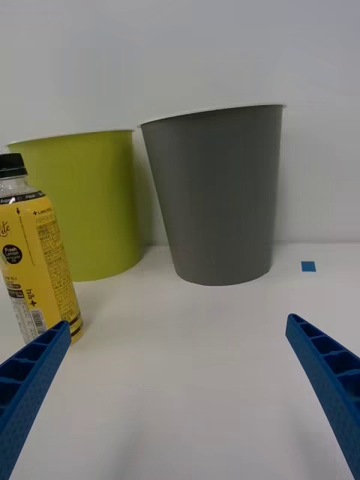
Left/right direction to push the gray bin @ (217, 189) to the yellow plastic bottle: left.
toward the yellow plastic bottle, the camera-relative depth direction for the light green bin @ (91, 189): closer
Since the light green bin @ (91, 189) won't move, the gray bin @ (217, 189) must go to the left in the image to meet it.
